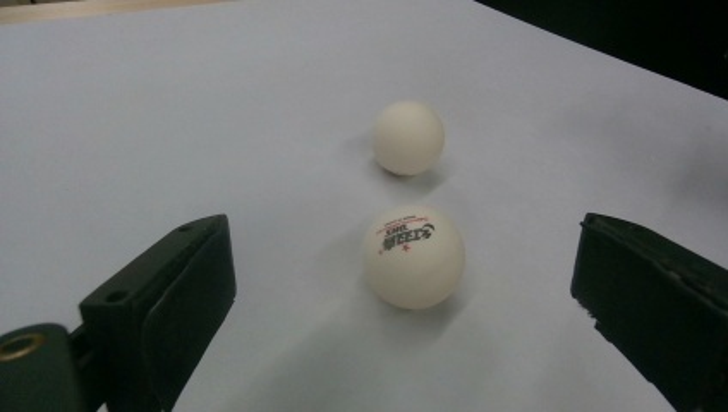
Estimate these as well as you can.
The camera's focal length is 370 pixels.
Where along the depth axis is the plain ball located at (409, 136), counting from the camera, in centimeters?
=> Around 18.8 centimeters.
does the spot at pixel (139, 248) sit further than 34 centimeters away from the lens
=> Nope.
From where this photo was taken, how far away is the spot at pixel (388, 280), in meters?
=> It's roughly 0.132 meters from the lens.
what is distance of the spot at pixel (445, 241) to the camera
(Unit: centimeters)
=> 13.2 centimeters or so.
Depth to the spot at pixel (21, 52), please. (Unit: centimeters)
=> Roughly 24.5 centimeters.
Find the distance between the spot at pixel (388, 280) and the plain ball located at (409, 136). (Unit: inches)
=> I get 3.3 inches.
